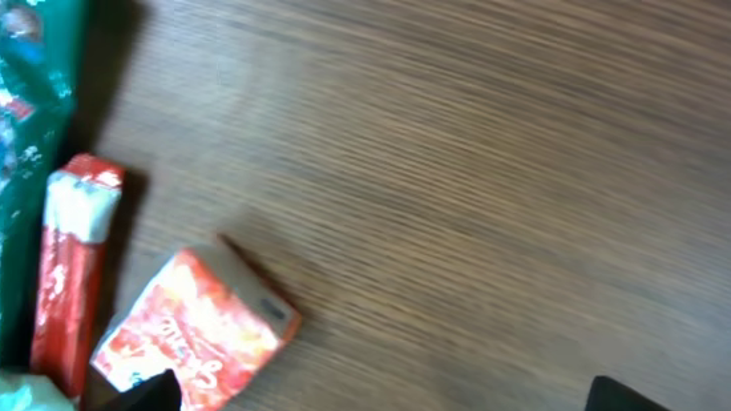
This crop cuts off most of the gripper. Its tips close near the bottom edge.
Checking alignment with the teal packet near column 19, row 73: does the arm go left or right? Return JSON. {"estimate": "left"}
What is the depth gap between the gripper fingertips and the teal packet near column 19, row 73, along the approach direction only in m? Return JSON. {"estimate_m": 0.101}
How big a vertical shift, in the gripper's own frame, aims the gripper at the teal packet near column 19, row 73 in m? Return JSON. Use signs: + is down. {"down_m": -0.060}
